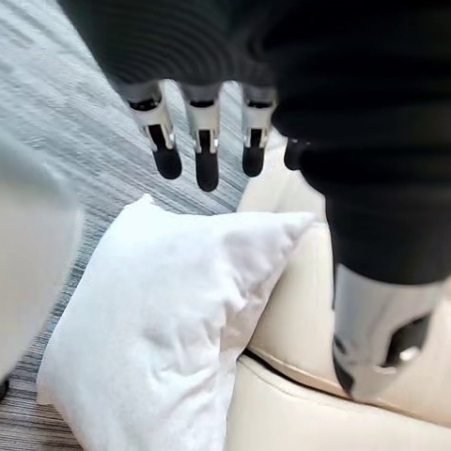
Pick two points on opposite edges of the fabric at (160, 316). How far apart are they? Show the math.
True size ≈ 27.1 cm
Edges: (79, 284), (242, 349)
Apparent size = √((242 - 79)² + (349 - 284)²) = 175 px
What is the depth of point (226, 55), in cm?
7.1
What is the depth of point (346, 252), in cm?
7.2
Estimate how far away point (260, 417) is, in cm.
33.9
